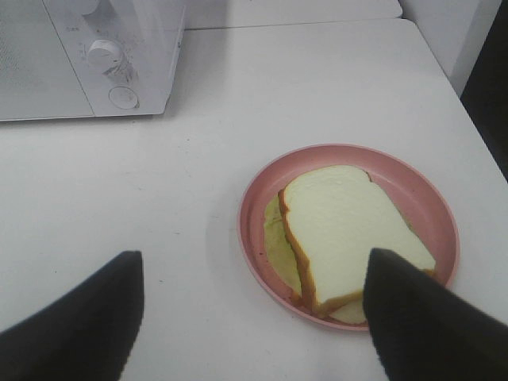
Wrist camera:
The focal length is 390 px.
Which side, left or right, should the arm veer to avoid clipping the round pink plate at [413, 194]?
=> left
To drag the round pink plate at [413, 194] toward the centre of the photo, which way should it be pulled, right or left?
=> left
